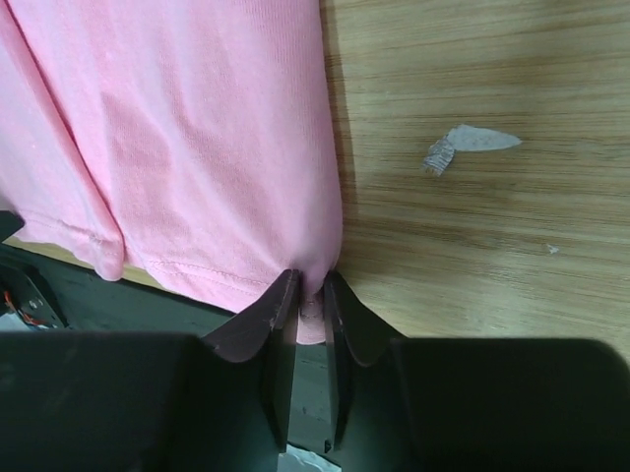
true distance the pink cloth at x=196, y=147 to the surface at x=586, y=28: 11.6 centimetres.
sensor-to-pink cloth at x=196, y=147 distance: 13.9 centimetres.
the surface at x=368, y=54 depth (from camera): 9.6 centimetres.
the surface at x=92, y=55 depth (from camera): 14.5 centimetres.
the surface at x=213, y=156 distance to camera: 13.8 centimetres.
